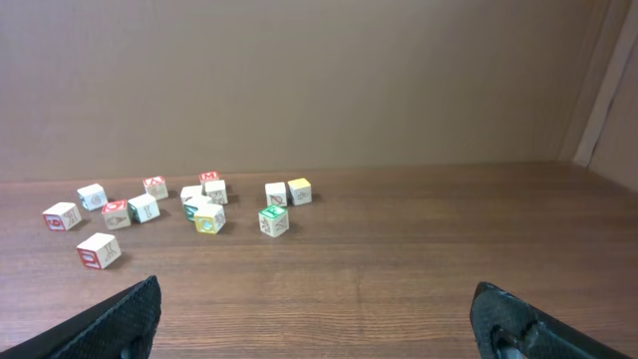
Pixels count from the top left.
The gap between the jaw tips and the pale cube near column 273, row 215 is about 34 cm.
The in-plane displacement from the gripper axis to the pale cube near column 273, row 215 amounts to 6 cm left and 15 cm down.
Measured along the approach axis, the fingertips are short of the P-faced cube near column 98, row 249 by 24 cm.
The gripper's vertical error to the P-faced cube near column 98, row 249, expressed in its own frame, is 16 cm down.
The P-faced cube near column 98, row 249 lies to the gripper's left.
